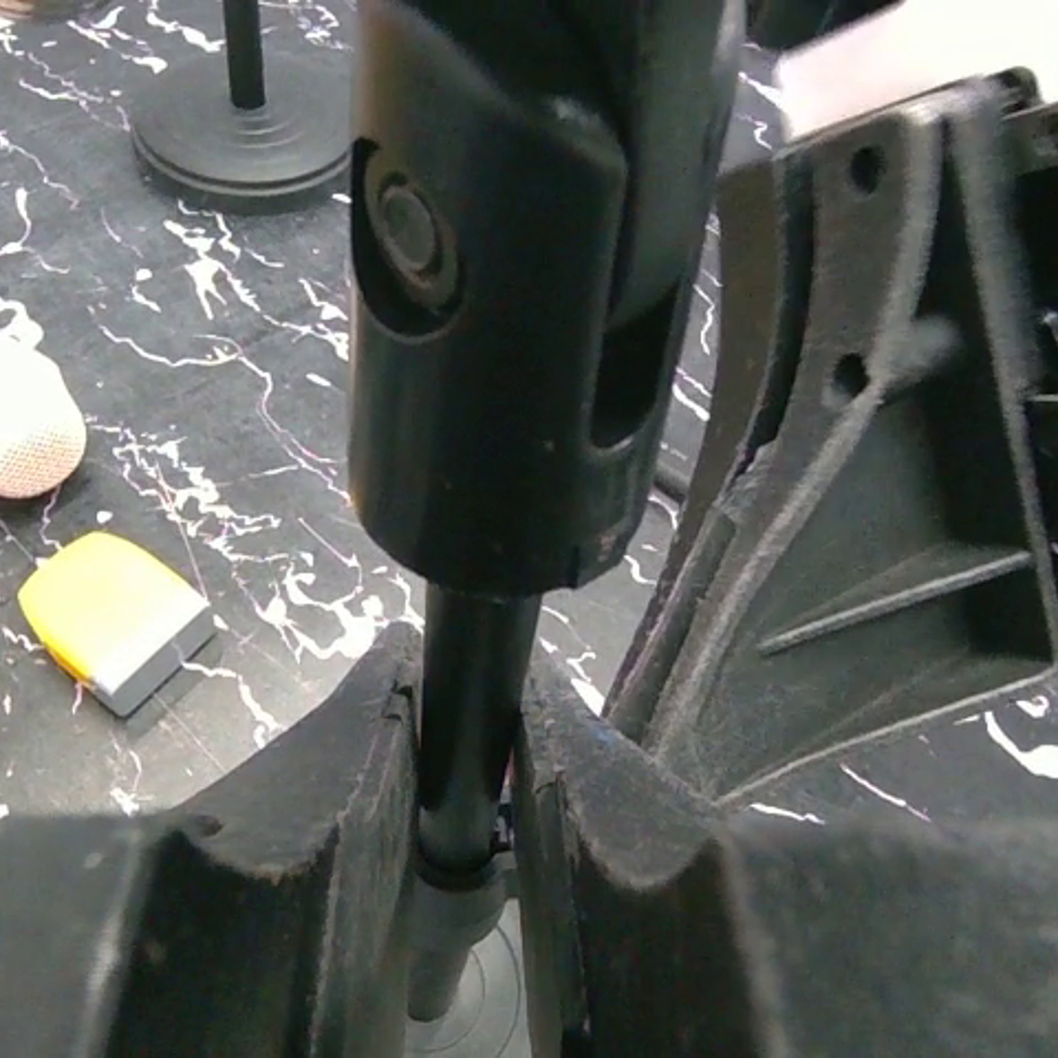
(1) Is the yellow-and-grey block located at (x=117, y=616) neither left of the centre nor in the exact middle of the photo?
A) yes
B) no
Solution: B)
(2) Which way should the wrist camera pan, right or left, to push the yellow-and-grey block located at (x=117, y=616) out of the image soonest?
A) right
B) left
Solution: A)
